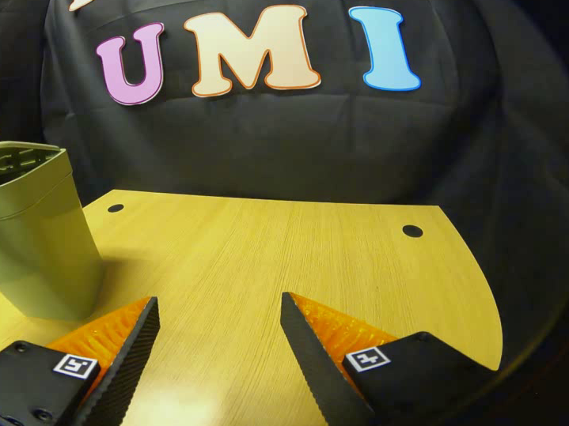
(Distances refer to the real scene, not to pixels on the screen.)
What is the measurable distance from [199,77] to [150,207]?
1.523ft

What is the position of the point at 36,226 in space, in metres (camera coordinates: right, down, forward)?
(-0.308, 0.022, 0.219)

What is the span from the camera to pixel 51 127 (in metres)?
0.701

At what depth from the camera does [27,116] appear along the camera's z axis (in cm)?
58.3

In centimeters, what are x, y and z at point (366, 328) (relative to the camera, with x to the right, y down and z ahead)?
(4.4, 6.3, 11.3)

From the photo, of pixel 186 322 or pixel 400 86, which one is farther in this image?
pixel 400 86

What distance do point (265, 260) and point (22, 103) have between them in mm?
1136

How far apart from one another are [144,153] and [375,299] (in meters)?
0.802

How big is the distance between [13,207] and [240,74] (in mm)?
631

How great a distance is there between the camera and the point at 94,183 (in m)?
0.825

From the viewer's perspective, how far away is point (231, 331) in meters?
0.345

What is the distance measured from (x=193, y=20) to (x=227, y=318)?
0.836 meters

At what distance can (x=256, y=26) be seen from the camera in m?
0.526

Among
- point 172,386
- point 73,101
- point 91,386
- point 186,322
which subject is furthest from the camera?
point 73,101

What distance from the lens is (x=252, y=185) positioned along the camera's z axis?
768 millimetres

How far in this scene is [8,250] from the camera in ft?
0.619

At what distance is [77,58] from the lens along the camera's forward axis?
0.551 meters

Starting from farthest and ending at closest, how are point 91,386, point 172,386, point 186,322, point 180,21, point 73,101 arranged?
point 73,101, point 180,21, point 186,322, point 172,386, point 91,386

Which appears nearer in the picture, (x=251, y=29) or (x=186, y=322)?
(x=186, y=322)

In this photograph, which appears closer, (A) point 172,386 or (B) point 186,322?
(A) point 172,386

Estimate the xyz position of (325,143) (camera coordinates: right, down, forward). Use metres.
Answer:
(0.119, -0.210, 0.683)

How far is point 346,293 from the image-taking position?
1.425 ft

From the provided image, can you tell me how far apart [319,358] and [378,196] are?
2.341 ft
